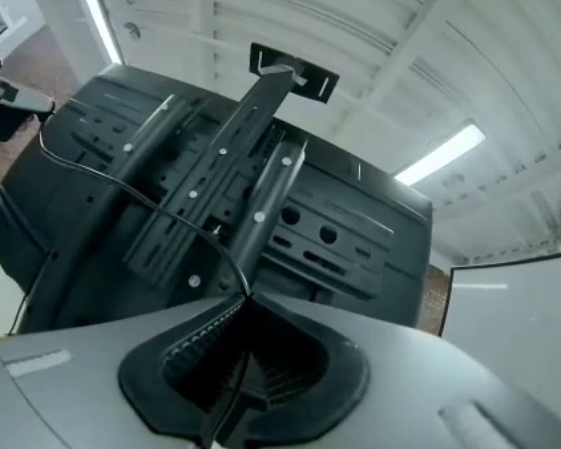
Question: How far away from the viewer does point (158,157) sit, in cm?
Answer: Roughly 27.3 cm

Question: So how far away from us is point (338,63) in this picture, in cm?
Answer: Roughly 127.5 cm

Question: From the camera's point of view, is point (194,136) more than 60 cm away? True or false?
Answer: False

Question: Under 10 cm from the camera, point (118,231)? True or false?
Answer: False

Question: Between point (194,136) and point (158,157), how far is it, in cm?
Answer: Roughly 7.5 cm

